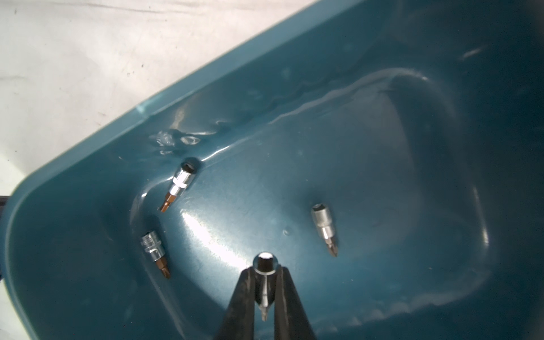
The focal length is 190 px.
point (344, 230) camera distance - 12.7 centimeters
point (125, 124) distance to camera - 7.0 centimeters
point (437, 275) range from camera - 12.3 centimeters
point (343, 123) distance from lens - 11.7 centimeters
